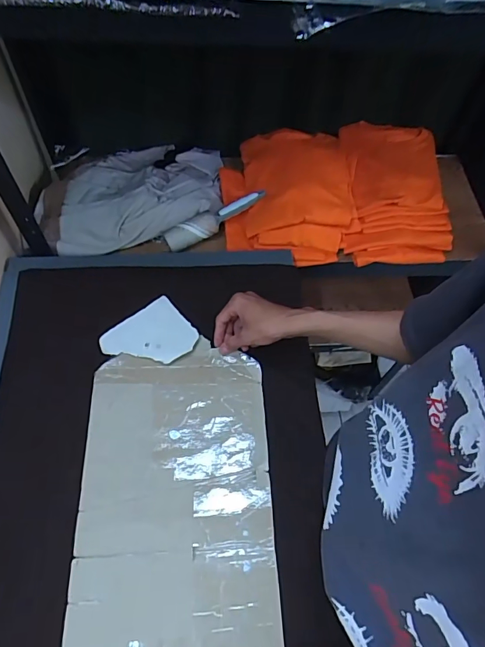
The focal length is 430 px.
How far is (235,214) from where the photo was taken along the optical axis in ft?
2.87

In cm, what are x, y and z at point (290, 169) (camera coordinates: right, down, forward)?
(9.6, -30.7, 86.2)

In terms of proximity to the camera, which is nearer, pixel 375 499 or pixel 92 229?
pixel 375 499

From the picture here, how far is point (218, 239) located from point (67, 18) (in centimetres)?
48.9

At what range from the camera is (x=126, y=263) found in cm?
77.6

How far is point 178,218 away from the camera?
0.84 metres

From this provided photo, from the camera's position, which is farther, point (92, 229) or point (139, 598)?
point (92, 229)

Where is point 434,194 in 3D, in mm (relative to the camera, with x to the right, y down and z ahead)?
(372, -250, 836)

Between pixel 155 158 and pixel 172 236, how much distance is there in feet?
0.89

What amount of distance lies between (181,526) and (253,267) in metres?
0.44

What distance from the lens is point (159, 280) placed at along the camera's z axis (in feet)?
2.54

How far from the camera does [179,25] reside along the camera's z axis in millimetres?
435

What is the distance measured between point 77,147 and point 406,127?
2.348 ft

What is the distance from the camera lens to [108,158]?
0.97 meters

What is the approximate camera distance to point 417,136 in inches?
36.25

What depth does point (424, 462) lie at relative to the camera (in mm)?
360

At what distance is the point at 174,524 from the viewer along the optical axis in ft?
1.86

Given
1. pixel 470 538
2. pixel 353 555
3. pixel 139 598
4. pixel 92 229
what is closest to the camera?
pixel 470 538

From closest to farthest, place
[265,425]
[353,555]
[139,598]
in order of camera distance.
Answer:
[353,555] < [139,598] < [265,425]

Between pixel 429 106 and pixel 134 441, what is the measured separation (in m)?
0.84

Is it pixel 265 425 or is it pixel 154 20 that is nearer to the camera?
pixel 154 20

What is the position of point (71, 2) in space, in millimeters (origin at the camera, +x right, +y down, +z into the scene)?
(-158, -298, 400)

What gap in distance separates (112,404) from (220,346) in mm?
184
